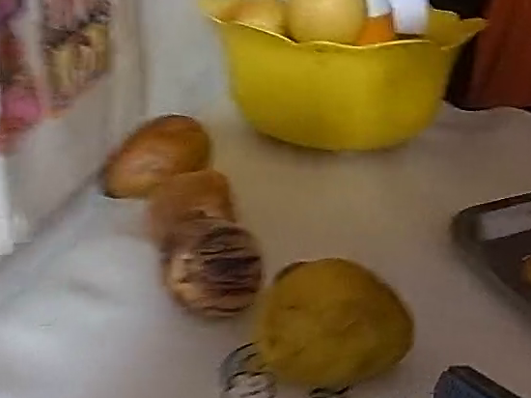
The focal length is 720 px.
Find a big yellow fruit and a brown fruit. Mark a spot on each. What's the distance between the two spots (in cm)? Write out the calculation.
Big yellow fruit: pixel (323, 10), depth ≈ 43.5 cm
Brown fruit: pixel (168, 145), depth ≈ 43.5 cm
Difference across the image ≈ 12.9 cm
Depth difference = 43.5 - 43.5 = 0.0 cm
Total distance = √(difference across the image² + depth difference²) = √(12.9² + 0.0²) = 12.9 cm
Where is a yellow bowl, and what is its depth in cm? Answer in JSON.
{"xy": [334, 98], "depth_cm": 47.8}
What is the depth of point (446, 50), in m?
0.466
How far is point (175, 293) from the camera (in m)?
0.338
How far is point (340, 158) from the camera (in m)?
0.520
